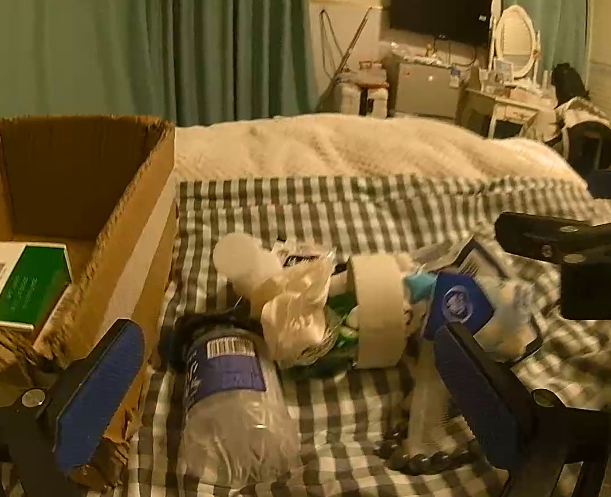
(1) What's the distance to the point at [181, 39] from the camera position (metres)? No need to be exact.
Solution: 1.85
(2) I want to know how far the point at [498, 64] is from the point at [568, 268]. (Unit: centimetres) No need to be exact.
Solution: 243
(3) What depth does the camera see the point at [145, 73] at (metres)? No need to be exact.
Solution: 1.60
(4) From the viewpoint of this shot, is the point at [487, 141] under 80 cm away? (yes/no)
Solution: Yes.
